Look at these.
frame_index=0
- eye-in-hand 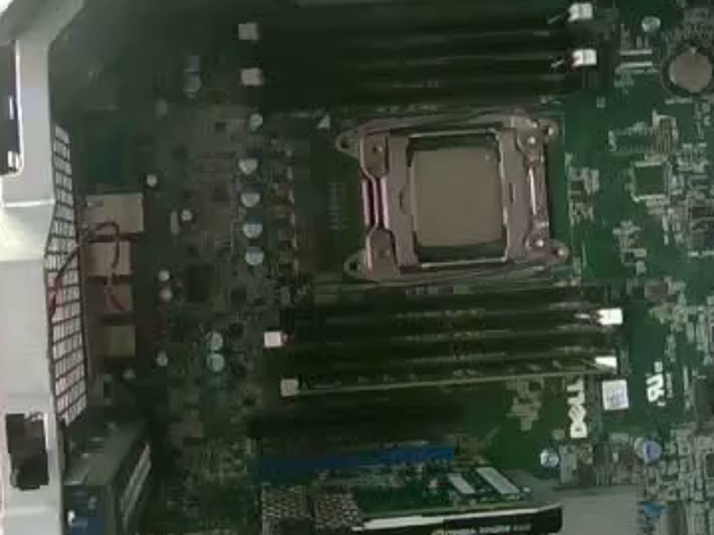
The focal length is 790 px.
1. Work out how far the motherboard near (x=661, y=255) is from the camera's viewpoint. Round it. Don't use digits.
Thirty-eight centimetres
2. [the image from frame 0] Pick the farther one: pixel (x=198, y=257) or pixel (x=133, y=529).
Pixel (x=198, y=257)
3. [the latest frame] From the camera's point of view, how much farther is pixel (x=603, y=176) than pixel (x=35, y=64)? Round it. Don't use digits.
Seventeen centimetres
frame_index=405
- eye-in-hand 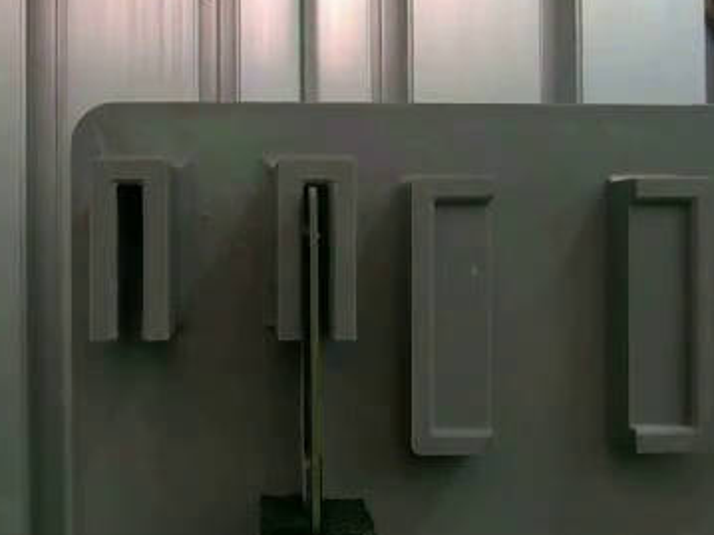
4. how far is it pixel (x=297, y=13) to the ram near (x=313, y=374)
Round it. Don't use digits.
Eight centimetres
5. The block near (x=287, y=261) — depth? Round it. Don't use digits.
Sixteen centimetres
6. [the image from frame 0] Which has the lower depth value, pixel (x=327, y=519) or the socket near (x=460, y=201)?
Pixel (x=327, y=519)
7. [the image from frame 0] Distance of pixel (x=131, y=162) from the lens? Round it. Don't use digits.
Thirty-five centimetres
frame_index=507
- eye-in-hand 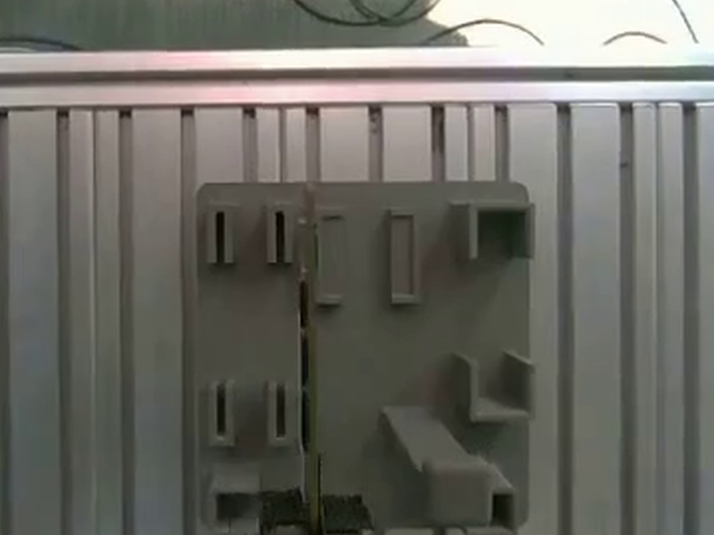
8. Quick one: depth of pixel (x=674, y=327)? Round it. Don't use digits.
Fifty-three centimetres
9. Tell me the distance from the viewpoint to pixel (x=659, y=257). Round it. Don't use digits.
Fifty-two centimetres
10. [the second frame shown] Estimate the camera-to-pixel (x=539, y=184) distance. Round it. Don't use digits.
Eighteen centimetres
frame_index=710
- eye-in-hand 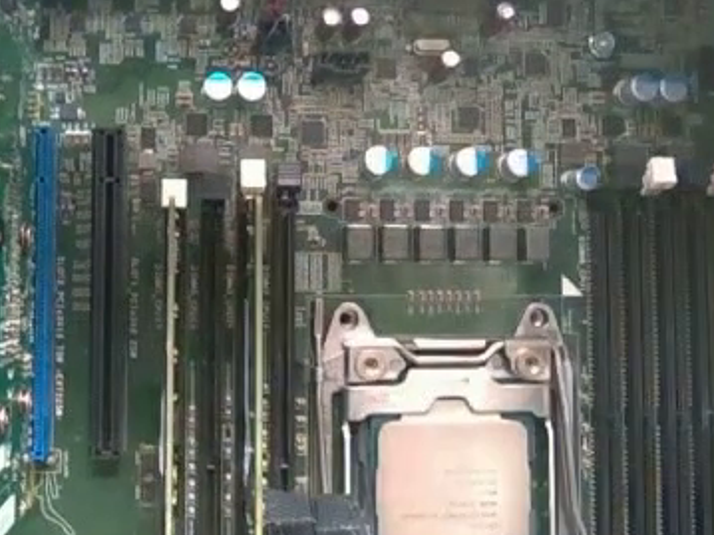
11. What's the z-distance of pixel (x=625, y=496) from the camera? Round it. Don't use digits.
Twenty-four centimetres
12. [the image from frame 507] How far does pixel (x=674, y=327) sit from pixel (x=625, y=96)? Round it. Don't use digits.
Fifteen centimetres
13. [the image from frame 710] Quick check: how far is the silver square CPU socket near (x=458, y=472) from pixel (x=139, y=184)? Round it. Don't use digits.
Twelve centimetres
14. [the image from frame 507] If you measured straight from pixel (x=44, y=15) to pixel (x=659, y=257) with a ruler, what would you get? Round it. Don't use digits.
One hundred twelve centimetres
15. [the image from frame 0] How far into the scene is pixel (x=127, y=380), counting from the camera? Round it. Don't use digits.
Thirty-four centimetres
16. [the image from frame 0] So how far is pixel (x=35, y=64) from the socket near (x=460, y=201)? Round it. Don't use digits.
Twenty centimetres
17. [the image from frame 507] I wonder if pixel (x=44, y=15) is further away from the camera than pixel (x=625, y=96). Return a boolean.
True
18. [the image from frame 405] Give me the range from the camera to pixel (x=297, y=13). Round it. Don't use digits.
Eighteen centimetres
